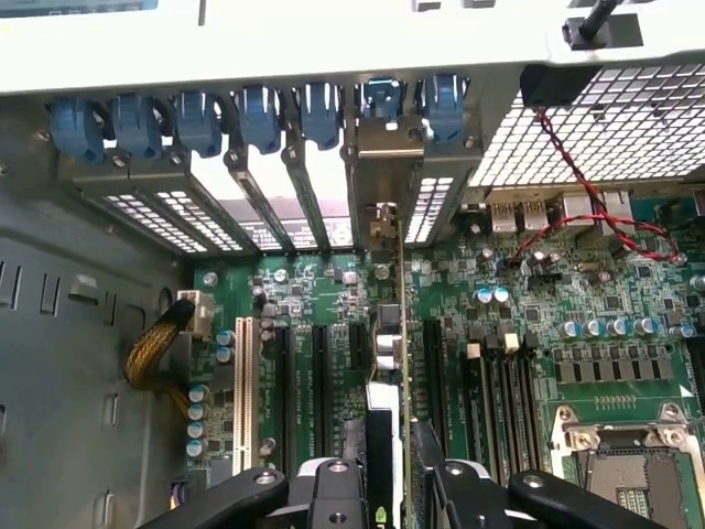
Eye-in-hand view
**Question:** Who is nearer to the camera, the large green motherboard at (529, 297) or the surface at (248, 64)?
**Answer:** the surface at (248, 64)

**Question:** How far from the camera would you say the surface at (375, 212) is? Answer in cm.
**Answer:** approximately 19.6 cm

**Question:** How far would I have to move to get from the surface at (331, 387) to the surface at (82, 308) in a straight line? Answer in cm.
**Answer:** approximately 12.7 cm

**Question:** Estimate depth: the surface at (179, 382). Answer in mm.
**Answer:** approximately 233 mm

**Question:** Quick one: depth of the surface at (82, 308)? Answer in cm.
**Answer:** approximately 16.6 cm

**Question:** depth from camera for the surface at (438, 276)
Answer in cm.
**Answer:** approximately 25.0 cm

